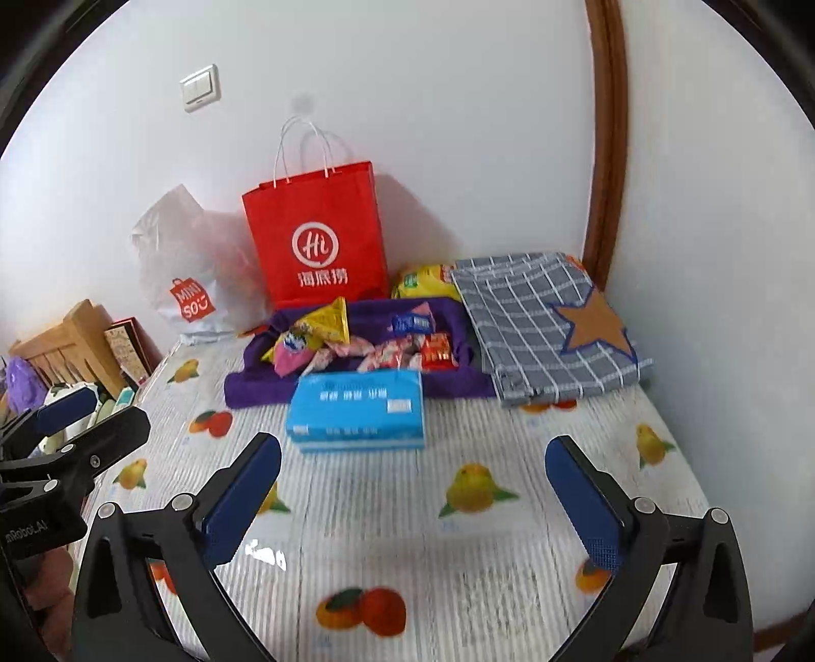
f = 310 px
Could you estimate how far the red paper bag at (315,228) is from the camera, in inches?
Relative to the camera, the red paper bag at (315,228) sits at a depth of 18.8 in.
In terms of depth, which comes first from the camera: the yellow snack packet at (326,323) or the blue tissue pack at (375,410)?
Comparing how far the yellow snack packet at (326,323) and the blue tissue pack at (375,410) are from the camera, the nearer is the blue tissue pack.
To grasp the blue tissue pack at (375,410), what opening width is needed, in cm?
A grasp on the blue tissue pack at (375,410) requires a jaw opening of about 9.2 cm.
